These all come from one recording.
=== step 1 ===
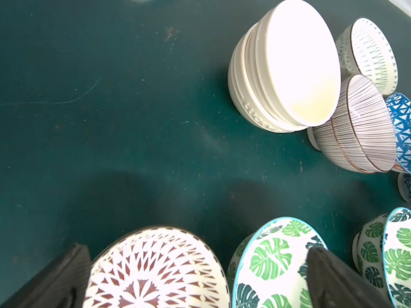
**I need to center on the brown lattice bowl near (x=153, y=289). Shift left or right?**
Left

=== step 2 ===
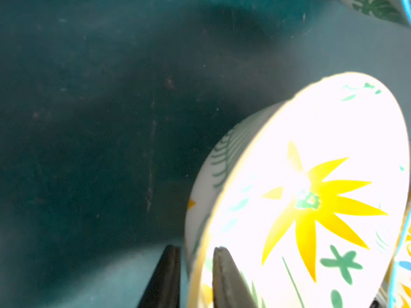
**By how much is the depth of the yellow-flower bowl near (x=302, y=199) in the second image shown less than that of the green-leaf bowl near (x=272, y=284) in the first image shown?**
10.1 cm

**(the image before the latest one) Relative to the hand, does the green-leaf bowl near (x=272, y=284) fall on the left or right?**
Right

